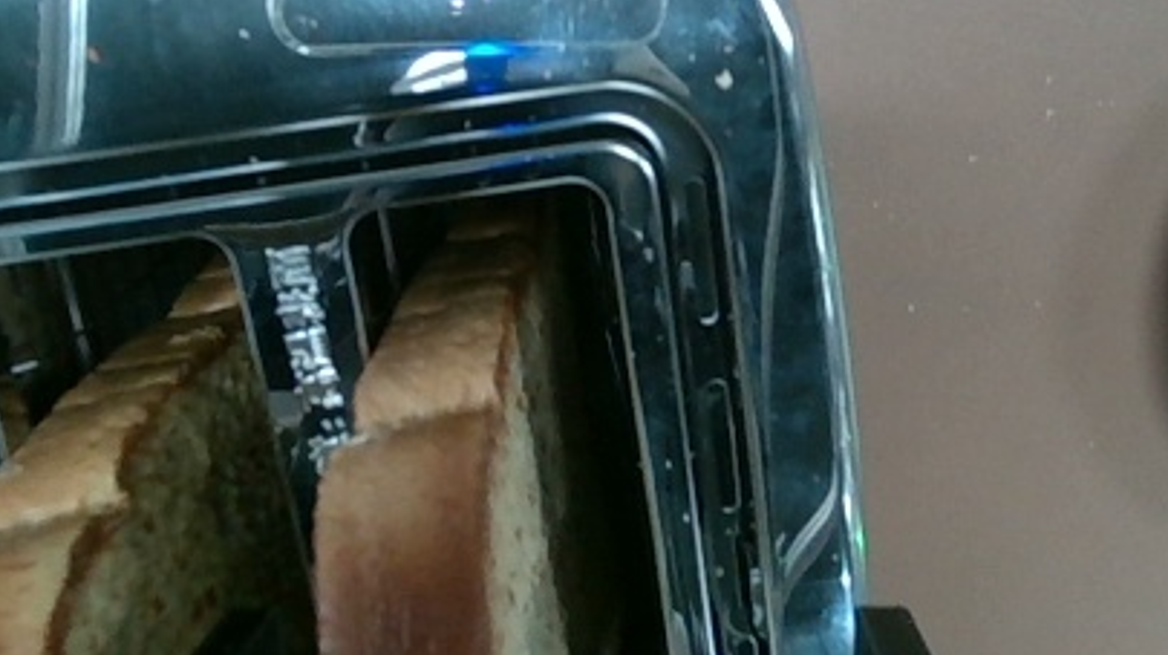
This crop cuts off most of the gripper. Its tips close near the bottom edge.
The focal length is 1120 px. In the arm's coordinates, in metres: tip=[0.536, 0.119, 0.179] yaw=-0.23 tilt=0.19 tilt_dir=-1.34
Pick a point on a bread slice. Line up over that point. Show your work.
Bread slice: pixel (468, 613)
Spot straight below the gripper: (570, 642)
Gap right in the image: about -0.012 m
Gap up in the image: about 0.028 m
Image right, in the arm's axes = (cos(yaw), sin(yaw)) = (cos(-0.23), sin(-0.23)) = (0.974, -0.228)
Image up, in the arm's axes = (-sin(yaw), cos(yaw)) = (0.228, 0.974)
Move = gap right * image right + gap up * image up = -0.012 * (0.974, -0.228) + 0.028 * (0.228, 0.974) = (-0.005, 0.030) m
New position = tip + move = (0.536, 0.119) + (-0.005, 0.030) = (0.531, 0.149) m
Length of the move = sqrt((-0.005)^2 + 0.030^2) = 0.030 m
Lined up to begin with (within 0.02 m)? 0.030 >= 0.02, so no
